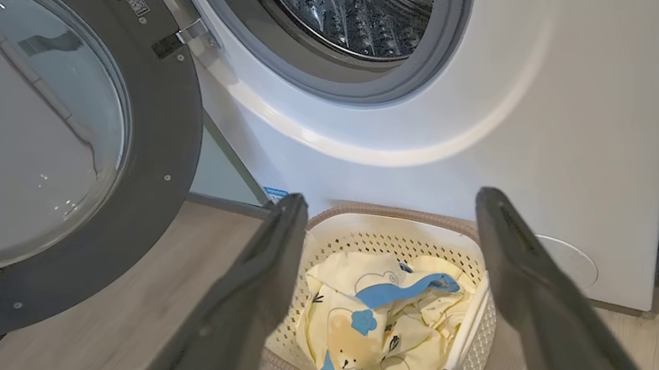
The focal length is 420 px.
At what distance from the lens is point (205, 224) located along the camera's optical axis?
3.410 ft

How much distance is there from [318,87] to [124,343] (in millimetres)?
653

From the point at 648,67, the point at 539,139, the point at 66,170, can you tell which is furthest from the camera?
the point at 66,170

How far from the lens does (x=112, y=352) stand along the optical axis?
84.3cm

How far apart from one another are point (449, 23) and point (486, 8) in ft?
0.115

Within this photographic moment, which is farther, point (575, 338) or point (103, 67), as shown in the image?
point (103, 67)

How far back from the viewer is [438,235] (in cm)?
51.1

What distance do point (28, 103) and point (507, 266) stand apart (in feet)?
1.674

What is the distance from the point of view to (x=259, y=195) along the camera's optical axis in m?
0.805

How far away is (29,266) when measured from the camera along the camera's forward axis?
48.2 centimetres

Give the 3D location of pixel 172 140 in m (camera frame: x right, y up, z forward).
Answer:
(-0.188, 0.056, 0.529)

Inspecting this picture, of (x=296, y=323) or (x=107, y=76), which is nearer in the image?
(x=107, y=76)

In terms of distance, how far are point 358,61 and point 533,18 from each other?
23.0cm

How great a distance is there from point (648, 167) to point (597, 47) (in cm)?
11.8

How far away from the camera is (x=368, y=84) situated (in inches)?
17.44

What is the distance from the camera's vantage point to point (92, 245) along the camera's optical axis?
0.515 meters

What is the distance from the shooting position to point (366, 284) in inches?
18.46

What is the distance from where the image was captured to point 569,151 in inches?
12.93

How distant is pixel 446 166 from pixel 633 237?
194 millimetres

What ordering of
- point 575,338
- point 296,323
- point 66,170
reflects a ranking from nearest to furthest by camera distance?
point 575,338, point 66,170, point 296,323

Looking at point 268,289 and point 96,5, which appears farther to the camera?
point 96,5

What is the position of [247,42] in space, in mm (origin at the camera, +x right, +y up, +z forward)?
(-98, 171, 499)

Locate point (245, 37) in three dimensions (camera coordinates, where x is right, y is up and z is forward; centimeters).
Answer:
(-9.9, 17.5, 49.4)
